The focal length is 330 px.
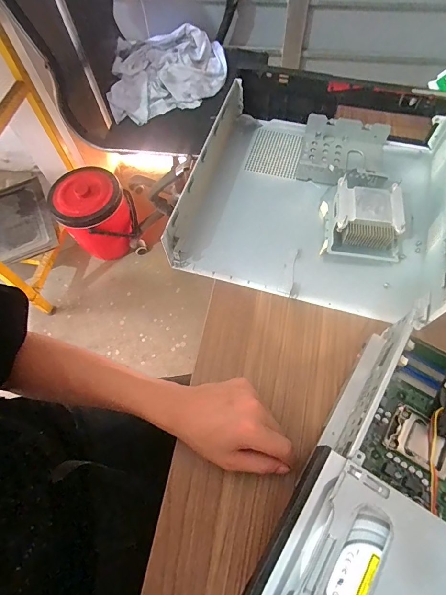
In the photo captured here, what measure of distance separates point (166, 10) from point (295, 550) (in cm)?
132.5

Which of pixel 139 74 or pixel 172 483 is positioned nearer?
pixel 172 483

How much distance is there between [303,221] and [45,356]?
0.377 metres

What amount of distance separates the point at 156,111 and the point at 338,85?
0.611 meters

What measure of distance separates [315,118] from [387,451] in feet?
1.601

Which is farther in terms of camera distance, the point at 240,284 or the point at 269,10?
the point at 269,10

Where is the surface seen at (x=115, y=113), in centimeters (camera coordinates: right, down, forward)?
(-29.6, -50.5, 91.6)

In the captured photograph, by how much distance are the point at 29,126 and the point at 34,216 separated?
0.316 metres

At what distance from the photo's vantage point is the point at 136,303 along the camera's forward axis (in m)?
1.211

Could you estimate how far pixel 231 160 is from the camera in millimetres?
548

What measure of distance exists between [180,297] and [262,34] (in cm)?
90.6

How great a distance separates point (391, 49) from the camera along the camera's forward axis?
109.7 centimetres

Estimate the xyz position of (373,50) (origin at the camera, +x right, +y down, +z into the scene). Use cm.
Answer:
(49.6, -81.6, 110.3)

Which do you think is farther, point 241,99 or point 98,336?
point 98,336

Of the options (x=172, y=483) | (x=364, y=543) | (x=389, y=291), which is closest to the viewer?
(x=364, y=543)

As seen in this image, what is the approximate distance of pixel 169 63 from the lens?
96.9 centimetres

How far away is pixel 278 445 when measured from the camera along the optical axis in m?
0.314

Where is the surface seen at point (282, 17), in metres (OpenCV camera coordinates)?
(0.185, -0.868, 1.034)

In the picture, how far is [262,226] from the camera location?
47.8 cm

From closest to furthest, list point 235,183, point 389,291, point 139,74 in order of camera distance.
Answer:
point 389,291
point 235,183
point 139,74

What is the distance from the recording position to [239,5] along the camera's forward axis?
1.019 m

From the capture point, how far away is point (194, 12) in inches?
40.25

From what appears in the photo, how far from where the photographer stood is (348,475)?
0.891 ft
